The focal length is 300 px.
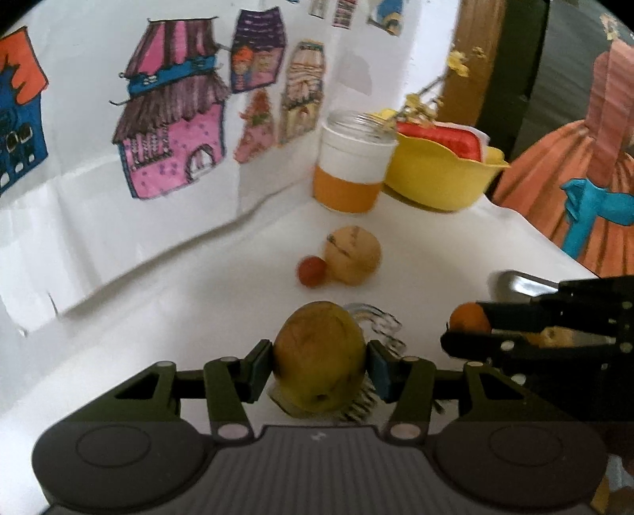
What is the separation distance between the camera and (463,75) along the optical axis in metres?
0.254

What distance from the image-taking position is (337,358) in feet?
0.423

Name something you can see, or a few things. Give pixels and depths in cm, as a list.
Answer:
- yellow-green fruit [319, 359]: 12.8 cm

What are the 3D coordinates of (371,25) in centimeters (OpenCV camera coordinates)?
(6.4, -30.6, 25.9)

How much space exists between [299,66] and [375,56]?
0.586ft

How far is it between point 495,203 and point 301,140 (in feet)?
2.036

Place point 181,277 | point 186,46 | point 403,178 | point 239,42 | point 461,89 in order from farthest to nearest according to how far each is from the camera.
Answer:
point 461,89
point 403,178
point 181,277
point 239,42
point 186,46

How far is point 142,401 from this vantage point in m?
0.066

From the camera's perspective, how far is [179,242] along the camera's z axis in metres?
0.189

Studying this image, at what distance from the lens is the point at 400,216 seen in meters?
0.352

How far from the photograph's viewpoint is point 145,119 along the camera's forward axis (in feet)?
0.416

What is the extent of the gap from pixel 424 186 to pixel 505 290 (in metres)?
0.164

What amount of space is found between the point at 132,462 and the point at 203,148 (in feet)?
0.597

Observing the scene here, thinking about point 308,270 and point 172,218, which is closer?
point 172,218

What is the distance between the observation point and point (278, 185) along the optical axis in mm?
276

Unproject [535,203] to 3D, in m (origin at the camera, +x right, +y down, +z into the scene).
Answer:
(0.557, -0.185, 0.589)

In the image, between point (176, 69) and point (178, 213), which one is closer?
point (176, 69)

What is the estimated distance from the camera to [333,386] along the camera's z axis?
5.00 inches
